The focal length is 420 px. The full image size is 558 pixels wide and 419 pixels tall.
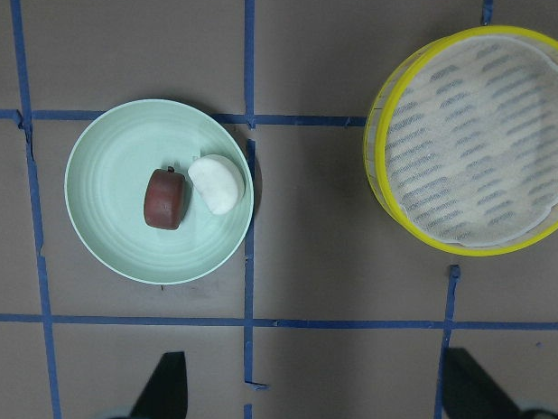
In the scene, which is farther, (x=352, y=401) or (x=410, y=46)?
(x=352, y=401)

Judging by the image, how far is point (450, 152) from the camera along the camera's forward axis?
433 mm

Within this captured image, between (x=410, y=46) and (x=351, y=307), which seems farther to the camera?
(x=351, y=307)

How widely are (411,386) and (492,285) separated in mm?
160

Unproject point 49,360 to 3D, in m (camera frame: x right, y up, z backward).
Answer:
(-0.281, -0.185, -0.509)

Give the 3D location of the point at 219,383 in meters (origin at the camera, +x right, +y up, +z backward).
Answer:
(-0.073, -0.215, -0.517)

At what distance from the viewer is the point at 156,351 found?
1.665 ft

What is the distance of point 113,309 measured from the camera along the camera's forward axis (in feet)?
1.627

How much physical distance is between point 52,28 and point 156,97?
4.92 inches

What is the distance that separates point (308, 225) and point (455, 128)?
0.185 m

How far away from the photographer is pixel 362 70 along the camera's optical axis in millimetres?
443

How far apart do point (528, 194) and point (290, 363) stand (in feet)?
1.085

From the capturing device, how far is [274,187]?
46.8cm

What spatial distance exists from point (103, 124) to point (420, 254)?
0.375 metres

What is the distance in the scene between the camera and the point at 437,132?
429mm

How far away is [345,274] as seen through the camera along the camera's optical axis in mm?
489

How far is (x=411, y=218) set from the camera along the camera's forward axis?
44.1 cm

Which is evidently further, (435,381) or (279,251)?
(435,381)

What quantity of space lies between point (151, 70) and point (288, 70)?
0.145 metres

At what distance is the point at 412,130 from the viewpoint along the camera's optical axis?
42.7 cm

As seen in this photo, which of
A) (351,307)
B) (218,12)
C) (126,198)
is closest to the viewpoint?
(218,12)

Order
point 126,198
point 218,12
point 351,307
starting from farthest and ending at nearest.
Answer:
point 351,307 > point 126,198 > point 218,12

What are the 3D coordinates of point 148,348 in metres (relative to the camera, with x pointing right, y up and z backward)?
(-0.158, -0.168, -0.507)
